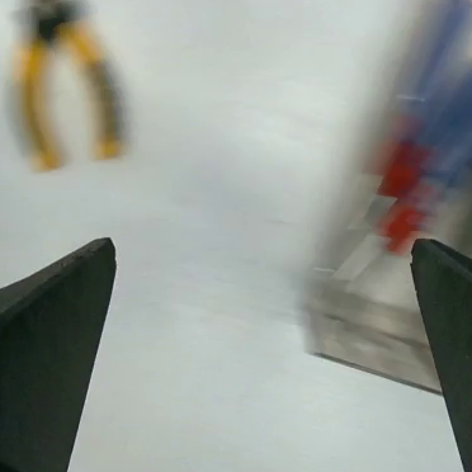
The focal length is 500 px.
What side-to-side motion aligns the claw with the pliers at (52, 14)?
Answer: left: 12.8 centimetres
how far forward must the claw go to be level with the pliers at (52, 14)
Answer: 19.3 centimetres
